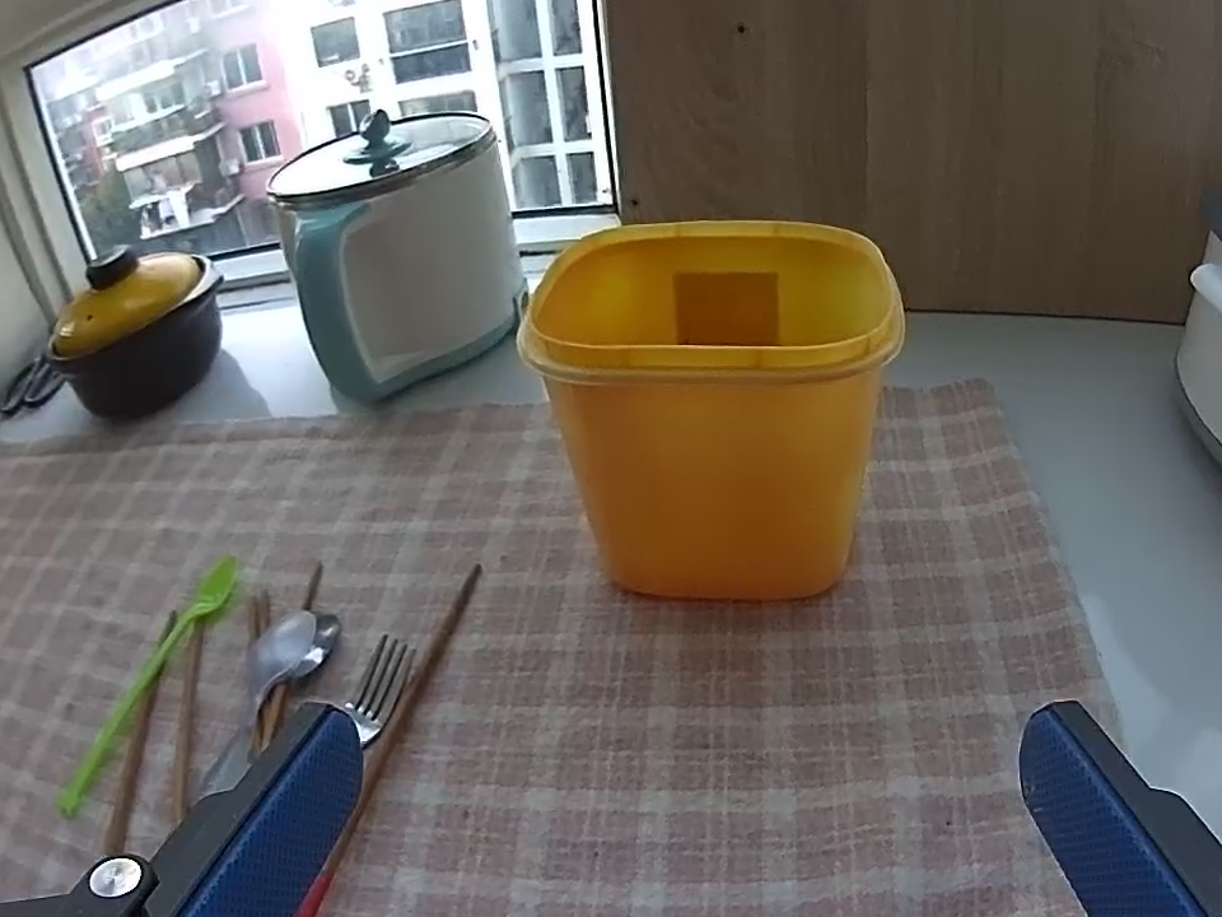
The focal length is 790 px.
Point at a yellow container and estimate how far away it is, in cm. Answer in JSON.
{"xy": [710, 361], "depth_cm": 25.9}
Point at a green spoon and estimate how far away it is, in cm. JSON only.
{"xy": [215, 585], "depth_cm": 37.1}
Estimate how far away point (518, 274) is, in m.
0.545
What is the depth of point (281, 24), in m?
0.540
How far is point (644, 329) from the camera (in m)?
0.368
